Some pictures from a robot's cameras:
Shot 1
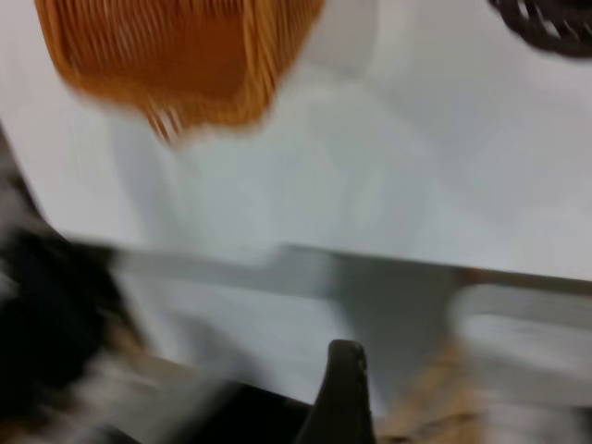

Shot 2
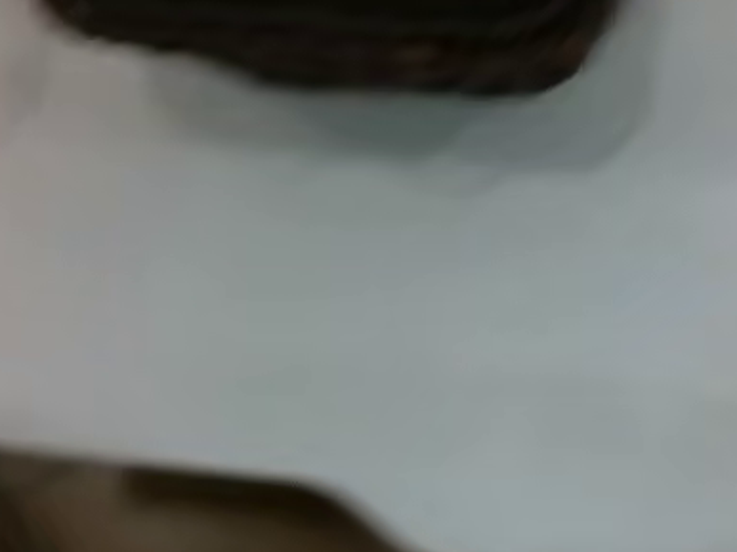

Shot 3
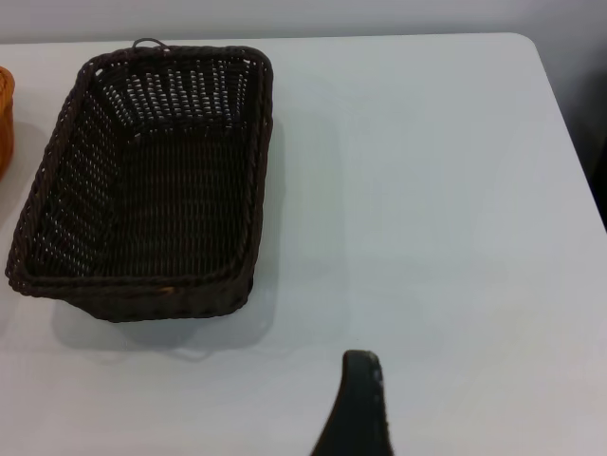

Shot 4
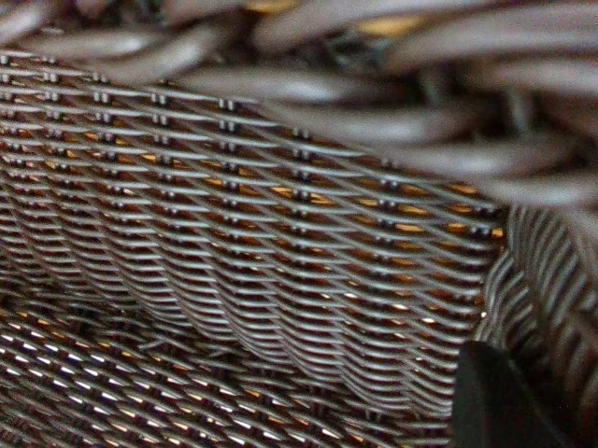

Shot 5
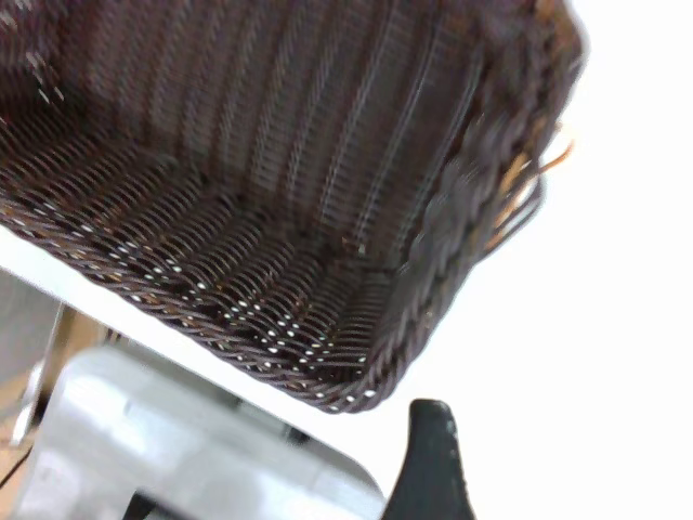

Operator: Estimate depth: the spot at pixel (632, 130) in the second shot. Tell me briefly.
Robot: 0.442 m.
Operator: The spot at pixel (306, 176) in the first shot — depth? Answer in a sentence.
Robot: It's roughly 0.420 m from the lens.
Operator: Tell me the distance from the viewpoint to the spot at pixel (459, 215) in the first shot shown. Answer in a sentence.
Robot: It's 0.347 m away.
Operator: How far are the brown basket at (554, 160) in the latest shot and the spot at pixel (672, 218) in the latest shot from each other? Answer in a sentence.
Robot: I'd say 0.076 m.
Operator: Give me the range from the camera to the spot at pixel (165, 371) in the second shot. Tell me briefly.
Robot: Around 0.470 m.
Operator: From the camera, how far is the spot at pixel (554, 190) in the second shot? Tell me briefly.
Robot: 0.445 m.
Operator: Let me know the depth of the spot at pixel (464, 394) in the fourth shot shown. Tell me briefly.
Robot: 0.112 m, roughly.
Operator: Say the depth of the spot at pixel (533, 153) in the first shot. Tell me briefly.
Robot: Roughly 0.299 m from the viewpoint.
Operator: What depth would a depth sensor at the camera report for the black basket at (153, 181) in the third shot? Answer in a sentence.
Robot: The camera is 0.607 m from the black basket at (153, 181) in the third shot.
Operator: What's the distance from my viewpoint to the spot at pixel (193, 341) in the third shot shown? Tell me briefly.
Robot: Close to 0.510 m.
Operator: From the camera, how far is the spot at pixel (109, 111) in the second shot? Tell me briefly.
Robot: 0.495 m.
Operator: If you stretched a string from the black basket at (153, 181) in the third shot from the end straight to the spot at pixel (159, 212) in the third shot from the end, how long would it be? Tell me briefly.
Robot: Looks like 0.042 m.
